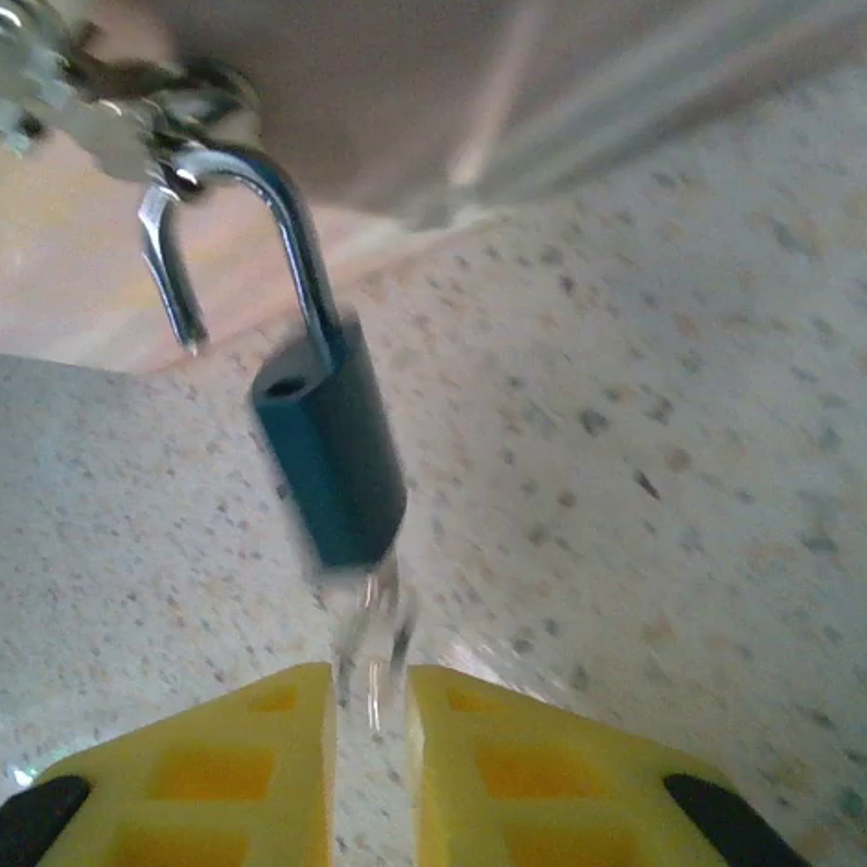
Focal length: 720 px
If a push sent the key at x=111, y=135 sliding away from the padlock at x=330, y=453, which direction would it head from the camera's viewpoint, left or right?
Left.
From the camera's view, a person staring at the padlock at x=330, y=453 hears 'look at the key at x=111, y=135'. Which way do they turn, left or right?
Left.
